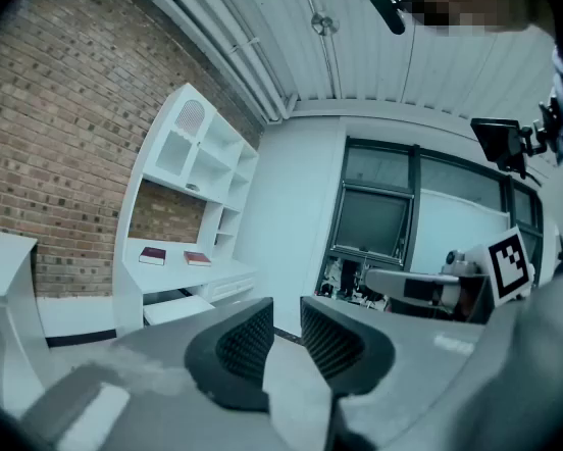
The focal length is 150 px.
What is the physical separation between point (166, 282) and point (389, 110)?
251.1cm

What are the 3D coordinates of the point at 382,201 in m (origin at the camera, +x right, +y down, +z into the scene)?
(1.208, -0.277, 1.623)

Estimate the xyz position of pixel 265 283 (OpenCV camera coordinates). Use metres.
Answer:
(-0.174, 0.640, 1.649)

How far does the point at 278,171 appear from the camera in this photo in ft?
5.868

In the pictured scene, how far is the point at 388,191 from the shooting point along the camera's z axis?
153.2 centimetres

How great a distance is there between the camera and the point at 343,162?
1722 millimetres

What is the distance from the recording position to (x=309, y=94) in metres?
1.571

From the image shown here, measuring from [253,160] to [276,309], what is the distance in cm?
163.6

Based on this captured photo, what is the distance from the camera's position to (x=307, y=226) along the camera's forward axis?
5.199 feet

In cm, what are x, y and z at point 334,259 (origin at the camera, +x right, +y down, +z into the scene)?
(62.4, 41.1, 176.5)

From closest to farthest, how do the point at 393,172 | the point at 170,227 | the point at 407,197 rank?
the point at 170,227
the point at 407,197
the point at 393,172

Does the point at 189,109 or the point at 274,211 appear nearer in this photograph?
the point at 189,109

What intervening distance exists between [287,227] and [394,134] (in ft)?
5.786

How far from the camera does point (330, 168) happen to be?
1578mm

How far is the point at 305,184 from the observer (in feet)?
5.424

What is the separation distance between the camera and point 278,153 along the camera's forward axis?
182.9cm

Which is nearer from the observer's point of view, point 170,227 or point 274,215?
point 170,227

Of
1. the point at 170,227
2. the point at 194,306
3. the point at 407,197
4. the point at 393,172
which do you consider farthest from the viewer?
the point at 393,172

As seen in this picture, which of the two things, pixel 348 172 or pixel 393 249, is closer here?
pixel 393 249

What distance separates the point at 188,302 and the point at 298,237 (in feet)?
3.775

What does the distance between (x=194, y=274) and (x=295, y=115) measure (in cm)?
210.4

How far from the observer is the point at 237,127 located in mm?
1540

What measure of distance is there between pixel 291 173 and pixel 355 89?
4.268 feet
